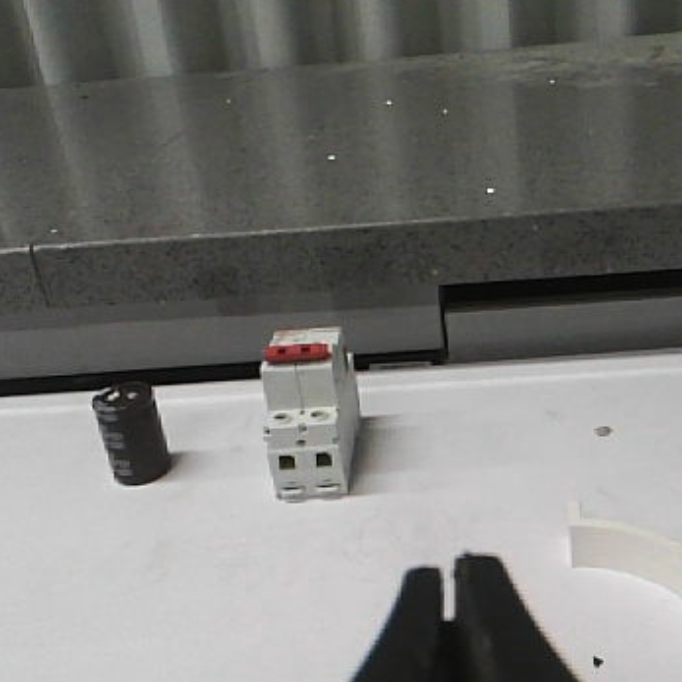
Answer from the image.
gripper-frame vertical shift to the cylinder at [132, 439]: 13.3 centimeters down
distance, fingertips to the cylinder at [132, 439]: 40.8 centimeters
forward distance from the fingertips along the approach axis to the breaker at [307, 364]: 33.5 centimeters
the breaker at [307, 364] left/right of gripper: left
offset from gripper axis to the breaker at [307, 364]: 7.1 centimeters left and 8.8 centimeters down
